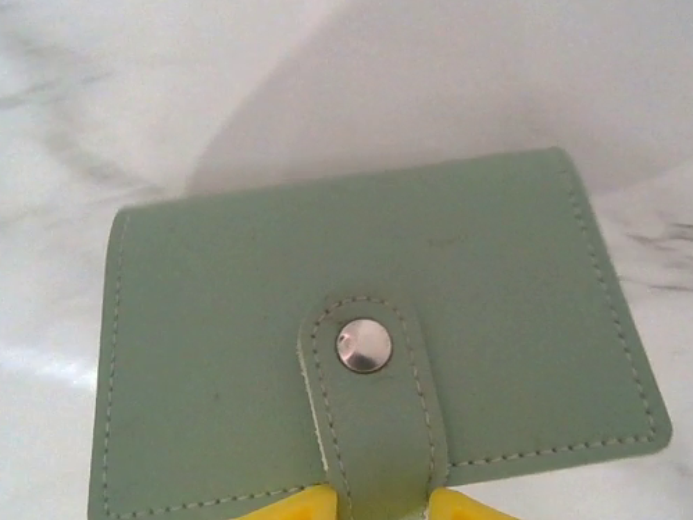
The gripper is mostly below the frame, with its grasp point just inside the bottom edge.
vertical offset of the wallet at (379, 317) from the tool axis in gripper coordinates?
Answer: 26mm up
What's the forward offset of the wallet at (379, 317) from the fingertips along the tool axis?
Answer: 25mm
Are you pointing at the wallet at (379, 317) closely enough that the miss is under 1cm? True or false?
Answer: false
